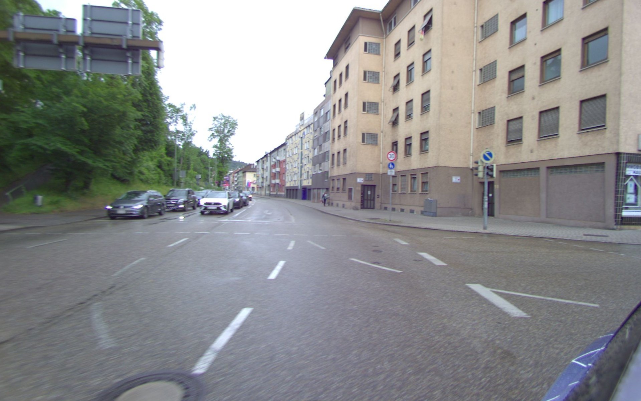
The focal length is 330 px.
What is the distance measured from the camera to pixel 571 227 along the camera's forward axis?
47.9 ft

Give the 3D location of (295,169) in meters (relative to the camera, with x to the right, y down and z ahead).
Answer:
(-4.51, -5.62, 70.94)

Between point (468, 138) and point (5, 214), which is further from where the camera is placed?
point (468, 138)

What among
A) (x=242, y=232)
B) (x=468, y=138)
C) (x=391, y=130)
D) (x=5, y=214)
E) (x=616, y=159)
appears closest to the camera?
(x=242, y=232)

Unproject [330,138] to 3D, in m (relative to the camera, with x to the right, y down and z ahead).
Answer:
(1.72, -6.77, 40.33)

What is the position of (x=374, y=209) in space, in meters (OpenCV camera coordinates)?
(5.23, 1.11, 30.00)

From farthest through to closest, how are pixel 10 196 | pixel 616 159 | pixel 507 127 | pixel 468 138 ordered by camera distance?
pixel 468 138 > pixel 507 127 > pixel 10 196 > pixel 616 159

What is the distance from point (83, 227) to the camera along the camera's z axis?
40.5 feet

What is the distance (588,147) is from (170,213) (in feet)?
73.7

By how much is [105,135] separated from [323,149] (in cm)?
2987

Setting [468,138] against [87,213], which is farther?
[468,138]

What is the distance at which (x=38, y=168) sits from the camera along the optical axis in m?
26.2

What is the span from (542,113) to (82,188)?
30.2 meters

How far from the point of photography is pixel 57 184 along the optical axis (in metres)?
22.9

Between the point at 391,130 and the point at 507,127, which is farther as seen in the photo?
the point at 391,130

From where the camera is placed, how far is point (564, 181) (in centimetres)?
1675

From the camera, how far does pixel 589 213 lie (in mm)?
15487

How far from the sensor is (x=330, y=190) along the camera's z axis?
133ft

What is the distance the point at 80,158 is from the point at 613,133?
27480 millimetres

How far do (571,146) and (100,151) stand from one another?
96.6ft

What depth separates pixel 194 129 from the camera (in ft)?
208

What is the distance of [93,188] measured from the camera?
25.6m

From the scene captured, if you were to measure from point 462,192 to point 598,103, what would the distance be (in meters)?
9.12
